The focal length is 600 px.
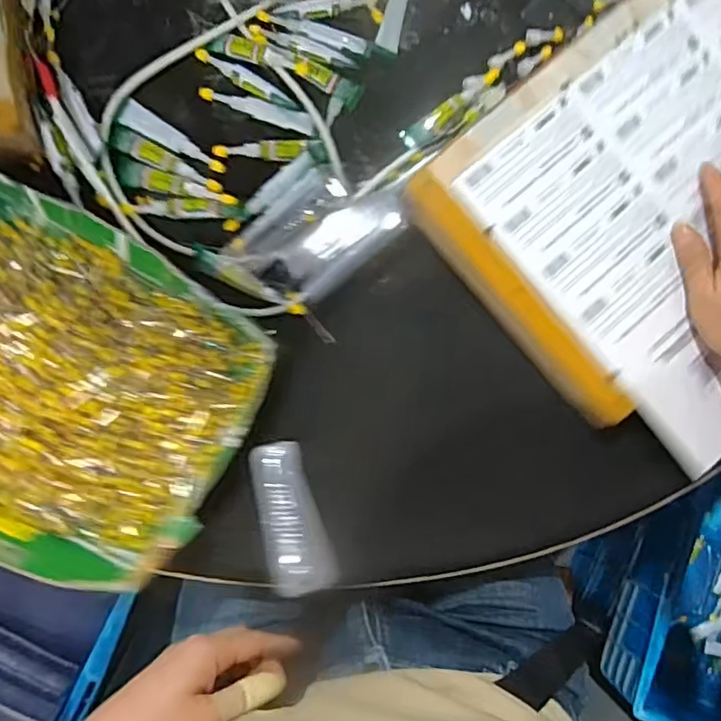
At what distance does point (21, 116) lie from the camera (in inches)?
17.12

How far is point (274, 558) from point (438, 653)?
0.139 metres

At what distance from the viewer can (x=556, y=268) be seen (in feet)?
1.369

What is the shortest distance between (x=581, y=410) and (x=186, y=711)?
31.4 centimetres

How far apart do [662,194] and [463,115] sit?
155mm

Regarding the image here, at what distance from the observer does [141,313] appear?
0.446 meters

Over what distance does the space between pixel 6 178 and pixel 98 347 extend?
121 mm

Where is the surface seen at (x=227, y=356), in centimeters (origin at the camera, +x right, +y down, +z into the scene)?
(-8.8, 0.0, 43.3)

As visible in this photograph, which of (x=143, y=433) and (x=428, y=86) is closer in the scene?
(x=143, y=433)

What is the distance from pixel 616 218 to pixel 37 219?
0.397m

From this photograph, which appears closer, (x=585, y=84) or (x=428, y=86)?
(x=585, y=84)

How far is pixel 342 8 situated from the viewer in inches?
18.61

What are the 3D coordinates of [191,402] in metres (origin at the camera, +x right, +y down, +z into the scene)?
(-0.110, 0.031, 0.424)

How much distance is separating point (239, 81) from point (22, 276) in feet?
0.653

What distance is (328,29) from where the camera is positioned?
1.548ft

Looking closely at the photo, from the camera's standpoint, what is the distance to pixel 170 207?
1.474 feet

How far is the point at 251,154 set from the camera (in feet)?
1.501

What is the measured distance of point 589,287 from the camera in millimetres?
416

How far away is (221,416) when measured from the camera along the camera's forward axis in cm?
42.6

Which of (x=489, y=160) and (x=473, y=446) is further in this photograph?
(x=473, y=446)

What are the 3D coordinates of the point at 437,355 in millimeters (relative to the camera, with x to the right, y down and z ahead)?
(63, -2, 471)
